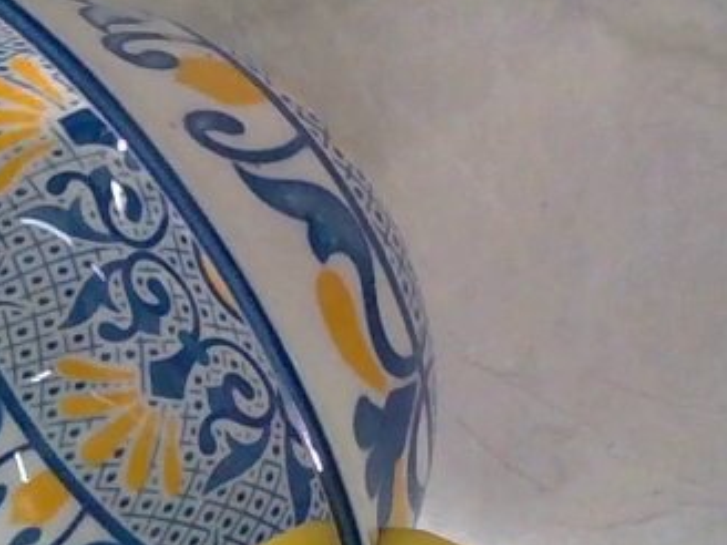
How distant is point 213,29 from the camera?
0.229 meters

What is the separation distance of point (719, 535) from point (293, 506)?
195 mm

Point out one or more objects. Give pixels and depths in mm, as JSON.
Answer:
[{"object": "blue-and-yellow bowl", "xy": [91, 315], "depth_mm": 163}]

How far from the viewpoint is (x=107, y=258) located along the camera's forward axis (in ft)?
0.530

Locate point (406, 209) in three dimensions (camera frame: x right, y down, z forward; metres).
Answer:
(0.012, -0.018, 0.248)

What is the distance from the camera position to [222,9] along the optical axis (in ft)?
0.746

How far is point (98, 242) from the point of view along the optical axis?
0.527 ft

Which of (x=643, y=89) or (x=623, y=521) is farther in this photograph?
(x=623, y=521)

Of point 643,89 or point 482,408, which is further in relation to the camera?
point 482,408

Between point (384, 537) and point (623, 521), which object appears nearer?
point (384, 537)

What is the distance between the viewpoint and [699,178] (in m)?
0.251

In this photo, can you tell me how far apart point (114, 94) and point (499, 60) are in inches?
6.63

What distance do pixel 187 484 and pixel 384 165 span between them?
115 mm

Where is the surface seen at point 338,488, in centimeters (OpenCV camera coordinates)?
(-0.2, 2.1, 8.4)

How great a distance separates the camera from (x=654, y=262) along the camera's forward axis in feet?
0.847

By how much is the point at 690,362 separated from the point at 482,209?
84mm

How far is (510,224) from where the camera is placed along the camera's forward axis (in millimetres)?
251

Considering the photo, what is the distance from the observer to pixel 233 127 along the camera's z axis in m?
0.096
